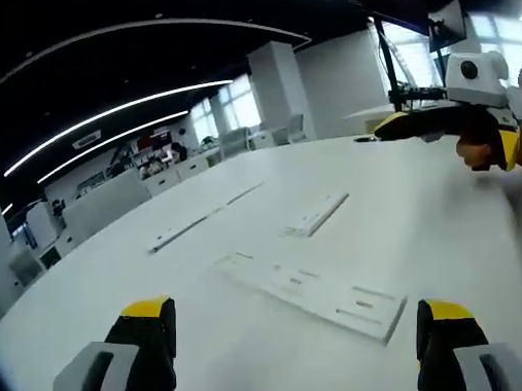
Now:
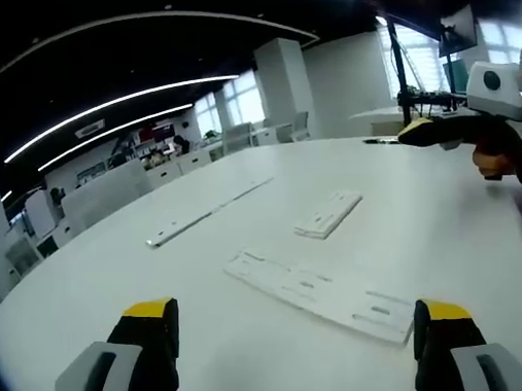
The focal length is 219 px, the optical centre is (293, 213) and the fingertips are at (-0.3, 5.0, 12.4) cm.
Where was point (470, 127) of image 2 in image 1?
[449, 117]
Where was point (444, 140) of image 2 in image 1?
[422, 132]
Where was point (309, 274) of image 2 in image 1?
[296, 271]
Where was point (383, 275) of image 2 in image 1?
[367, 270]
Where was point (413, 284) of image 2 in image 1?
[397, 278]
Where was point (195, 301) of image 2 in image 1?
[191, 303]
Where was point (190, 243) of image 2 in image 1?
[186, 246]
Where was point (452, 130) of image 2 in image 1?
[430, 121]
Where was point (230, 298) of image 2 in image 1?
[221, 295]
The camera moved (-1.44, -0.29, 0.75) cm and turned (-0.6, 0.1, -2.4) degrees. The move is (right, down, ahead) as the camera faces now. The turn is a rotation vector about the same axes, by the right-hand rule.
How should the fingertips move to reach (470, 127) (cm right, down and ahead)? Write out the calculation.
In image 1: (449, 117)
Lens distortion: too large to triangulate
Depth by eye ≈ 17.3 cm
Right of the camera ≈ 20.2 cm
Down from the camera ≈ -9.8 cm
Offset = (right, down, depth) − fingertips = (20.2, -9.8, 17.3) − (-0.3, 5.0, 12.4) = (20.5, -14.8, 4.9) cm
Would the fingertips close on that exact spot? no
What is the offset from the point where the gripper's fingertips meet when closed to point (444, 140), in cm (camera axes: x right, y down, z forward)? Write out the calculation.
In image 1: (422, 132)
Lens distortion: too large to triangulate
Depth by eye ≈ 18.5 cm
Right of the camera ≈ 16.3 cm
Down from the camera ≈ -7.9 cm
Offset = (right, down, depth) − fingertips = (16.3, -7.9, 18.5) − (-0.3, 5.0, 12.4) = (16.6, -12.9, 6.1) cm
Would the fingertips close on that exact spot? no
